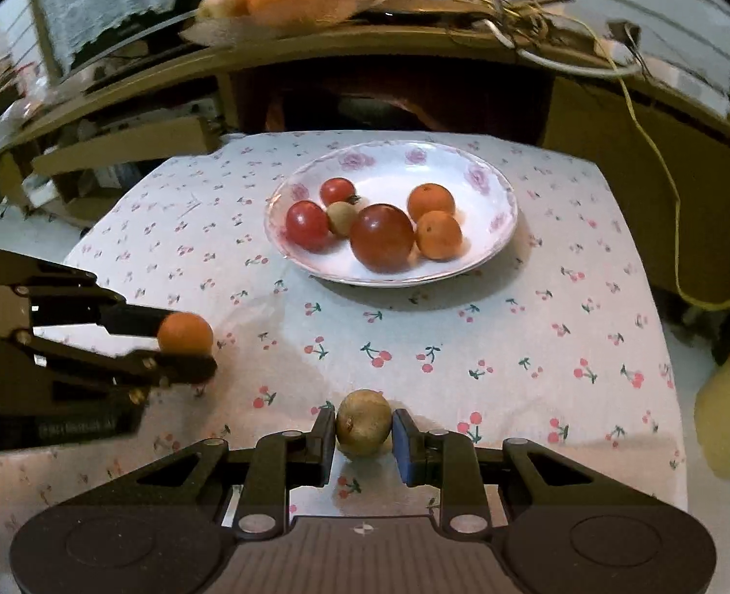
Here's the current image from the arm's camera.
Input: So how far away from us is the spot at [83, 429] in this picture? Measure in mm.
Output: I'd say 96 mm.
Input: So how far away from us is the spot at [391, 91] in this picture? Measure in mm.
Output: I'd say 411 mm.
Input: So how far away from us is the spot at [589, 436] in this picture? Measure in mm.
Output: I'd say 151 mm.
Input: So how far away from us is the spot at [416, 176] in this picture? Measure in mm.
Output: I'd say 307 mm.
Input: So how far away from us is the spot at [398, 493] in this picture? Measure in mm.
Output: I'd say 149 mm.
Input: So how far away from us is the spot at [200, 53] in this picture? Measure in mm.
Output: I'd say 390 mm.
